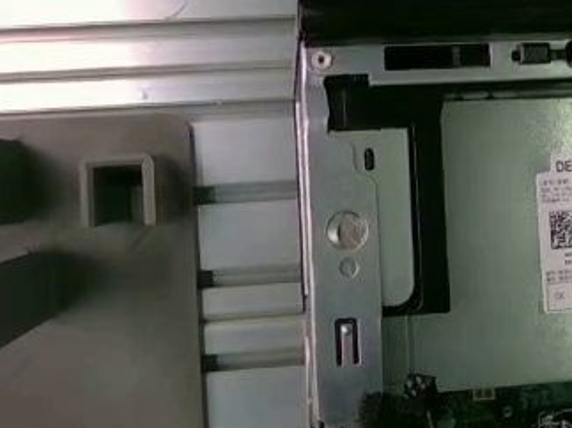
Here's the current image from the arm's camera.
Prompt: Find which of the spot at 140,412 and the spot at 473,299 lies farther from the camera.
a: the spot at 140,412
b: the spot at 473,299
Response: a

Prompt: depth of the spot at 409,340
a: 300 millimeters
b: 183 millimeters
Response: b

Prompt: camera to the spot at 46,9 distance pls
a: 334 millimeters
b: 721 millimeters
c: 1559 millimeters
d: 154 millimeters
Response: a

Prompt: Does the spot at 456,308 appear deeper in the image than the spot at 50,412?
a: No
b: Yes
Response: a

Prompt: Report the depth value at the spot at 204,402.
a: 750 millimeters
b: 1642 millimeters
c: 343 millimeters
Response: c

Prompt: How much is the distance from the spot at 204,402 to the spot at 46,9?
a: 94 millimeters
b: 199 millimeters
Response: b

